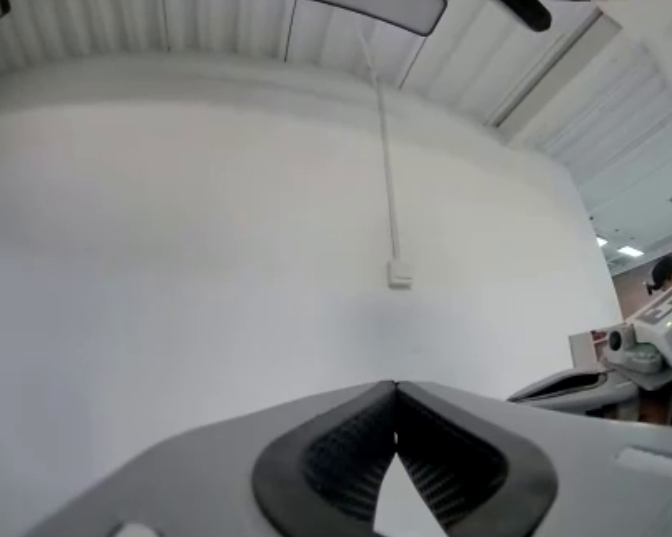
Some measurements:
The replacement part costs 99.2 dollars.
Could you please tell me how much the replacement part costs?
99.2 dollars

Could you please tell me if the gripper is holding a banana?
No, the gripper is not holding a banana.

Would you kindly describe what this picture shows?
A gripper with dark, ridged fingers is seen close up in front of a large, plain wall under a ribbed ceiling, with some grey and white equipment at the right edge.

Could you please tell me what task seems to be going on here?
No clear task is visible

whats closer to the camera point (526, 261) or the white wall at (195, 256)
white wall at (195, 256)

